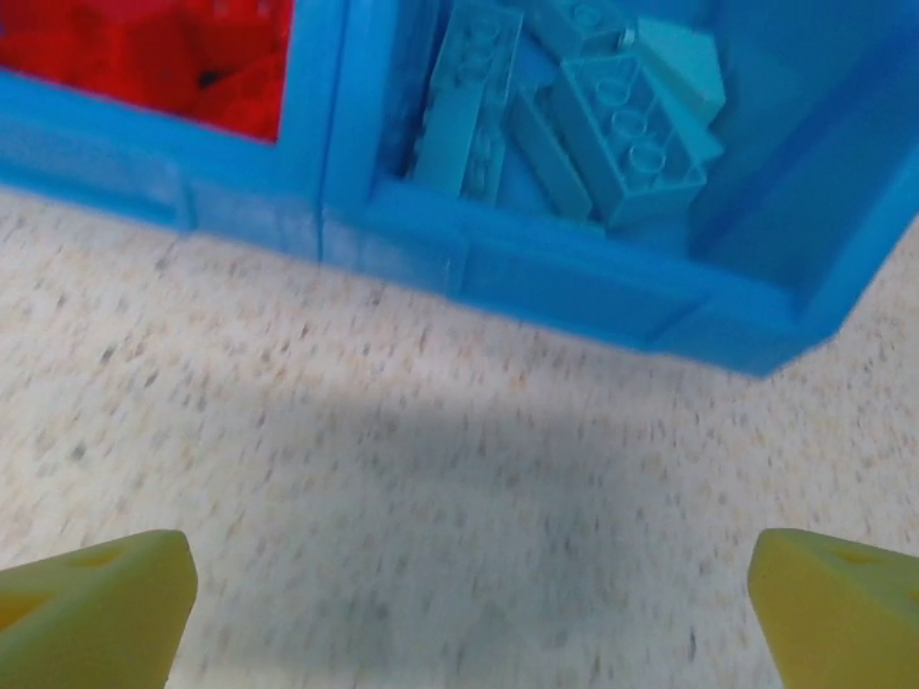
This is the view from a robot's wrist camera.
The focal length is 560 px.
Q: Gripper pointing at the light blue lego at x=569, y=27 with under 50 millimeters of offset from its axis?
A: No
Q: Work out how the tool tip must move in its own frame to touch the small light-blue plastic brick at x=642, y=175. Use millimeters. Answer in a sentence.
A: My fingers reach the small light-blue plastic brick at x=642, y=175 once I move 59 millimeters to the right, 41 millimeters up and 129 millimeters forward.
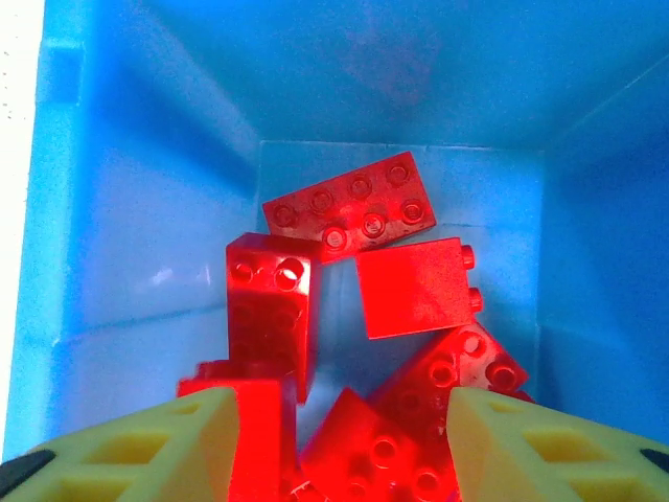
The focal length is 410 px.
Q: Gripper pointing at the bin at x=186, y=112 with under 40 millimeters of offset from its axis?
A: No
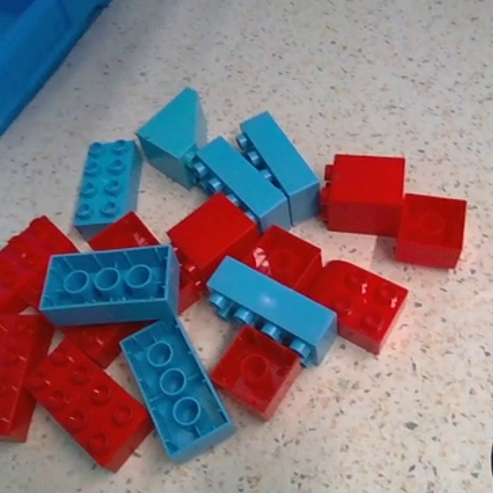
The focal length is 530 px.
Q: Gripper pointing at the small square red plastic brick at x=431, y=221 with under 40 millimeters of offset from its axis?
A: No
